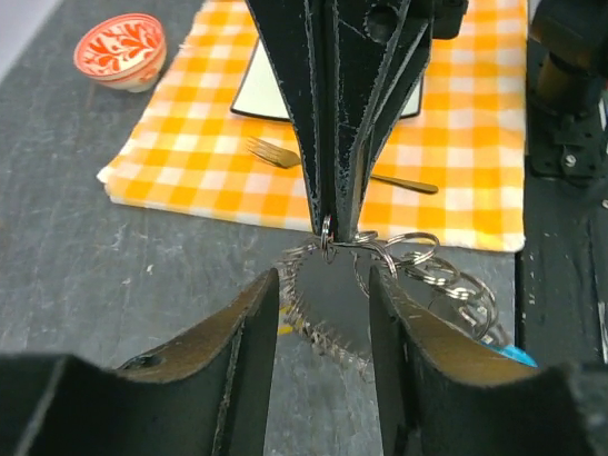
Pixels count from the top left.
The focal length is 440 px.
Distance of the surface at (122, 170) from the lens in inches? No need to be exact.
20 inches

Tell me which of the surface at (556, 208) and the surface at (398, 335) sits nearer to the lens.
the surface at (398, 335)

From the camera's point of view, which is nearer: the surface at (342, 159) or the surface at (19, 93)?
the surface at (342, 159)

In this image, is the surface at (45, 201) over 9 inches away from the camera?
yes

